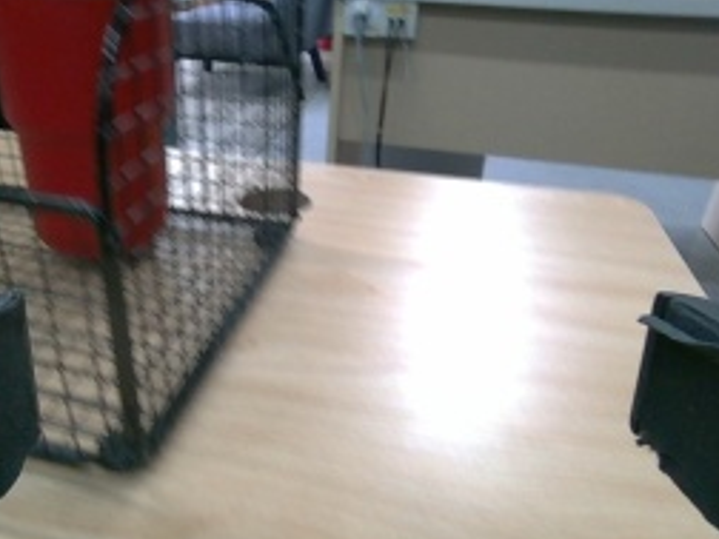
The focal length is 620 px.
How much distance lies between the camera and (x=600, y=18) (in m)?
1.446

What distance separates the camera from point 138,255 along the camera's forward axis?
0.324 meters

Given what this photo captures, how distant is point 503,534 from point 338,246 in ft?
0.675

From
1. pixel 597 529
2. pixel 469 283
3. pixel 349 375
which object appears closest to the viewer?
pixel 597 529

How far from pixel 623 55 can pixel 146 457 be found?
153.0cm

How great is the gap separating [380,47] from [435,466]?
4.726 feet

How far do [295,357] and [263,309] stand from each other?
0.138 ft

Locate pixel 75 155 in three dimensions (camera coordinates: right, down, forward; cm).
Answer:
(-13.3, -5.4, 27.7)

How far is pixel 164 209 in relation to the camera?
1.093 ft

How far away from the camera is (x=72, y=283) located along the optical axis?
0.306 m

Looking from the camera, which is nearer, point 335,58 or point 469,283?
point 469,283

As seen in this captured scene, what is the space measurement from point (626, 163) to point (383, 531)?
61.60 inches

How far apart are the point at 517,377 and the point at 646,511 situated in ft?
0.236

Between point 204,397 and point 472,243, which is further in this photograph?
point 472,243

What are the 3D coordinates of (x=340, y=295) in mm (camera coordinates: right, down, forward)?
(-10, 13, 320)

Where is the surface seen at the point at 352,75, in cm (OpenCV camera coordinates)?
(-2.2, -48.7, 156.8)

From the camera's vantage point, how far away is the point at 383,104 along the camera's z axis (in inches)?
62.45

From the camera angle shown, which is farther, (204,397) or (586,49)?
(586,49)

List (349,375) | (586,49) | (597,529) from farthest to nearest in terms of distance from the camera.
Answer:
1. (586,49)
2. (349,375)
3. (597,529)

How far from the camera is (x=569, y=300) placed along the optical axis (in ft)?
1.102

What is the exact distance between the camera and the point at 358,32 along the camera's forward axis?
1.510 metres

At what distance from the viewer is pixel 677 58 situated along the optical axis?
1465 mm

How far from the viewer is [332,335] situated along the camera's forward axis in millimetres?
288
